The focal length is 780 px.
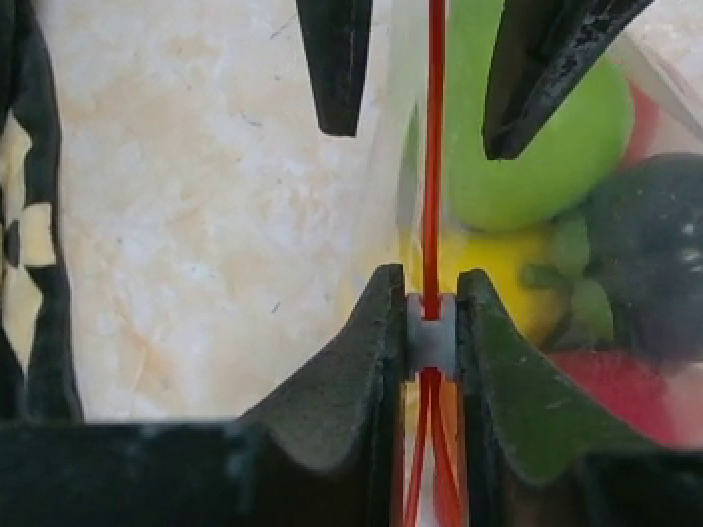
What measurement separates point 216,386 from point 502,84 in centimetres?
35.1

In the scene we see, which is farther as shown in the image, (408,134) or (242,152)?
(242,152)

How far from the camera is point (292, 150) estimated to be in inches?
16.53

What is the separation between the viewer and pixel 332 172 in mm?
410

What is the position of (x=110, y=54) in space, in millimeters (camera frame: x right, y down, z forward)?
(-143, -125, 472)

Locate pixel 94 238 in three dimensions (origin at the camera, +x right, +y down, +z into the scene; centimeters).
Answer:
(-15.0, -1.6, 47.6)

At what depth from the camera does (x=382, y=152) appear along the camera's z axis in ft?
1.30

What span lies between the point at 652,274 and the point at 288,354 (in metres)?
0.24

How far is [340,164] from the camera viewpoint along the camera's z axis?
0.41 m

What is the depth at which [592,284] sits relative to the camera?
8.57 inches

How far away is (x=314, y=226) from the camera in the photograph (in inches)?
16.30

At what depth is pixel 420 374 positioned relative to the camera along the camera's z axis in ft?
0.44

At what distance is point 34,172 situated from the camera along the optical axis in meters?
0.48

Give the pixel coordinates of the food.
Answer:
[532,140]

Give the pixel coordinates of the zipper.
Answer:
(432, 12)

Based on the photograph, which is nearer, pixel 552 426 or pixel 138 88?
pixel 552 426

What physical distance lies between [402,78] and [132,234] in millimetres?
184

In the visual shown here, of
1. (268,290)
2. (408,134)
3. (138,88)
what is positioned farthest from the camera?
(138,88)

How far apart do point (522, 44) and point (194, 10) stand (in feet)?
1.24
